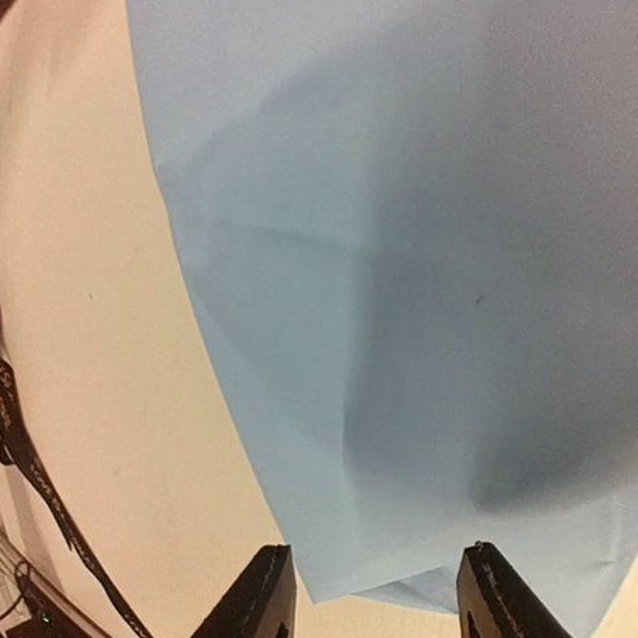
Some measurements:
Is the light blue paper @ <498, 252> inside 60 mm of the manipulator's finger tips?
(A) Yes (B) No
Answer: B
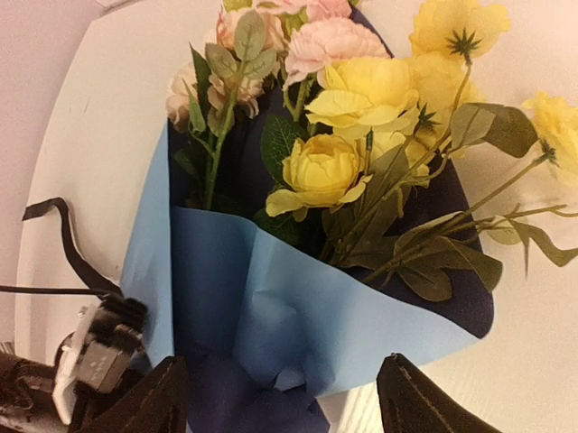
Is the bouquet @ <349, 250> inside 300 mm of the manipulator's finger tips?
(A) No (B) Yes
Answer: B
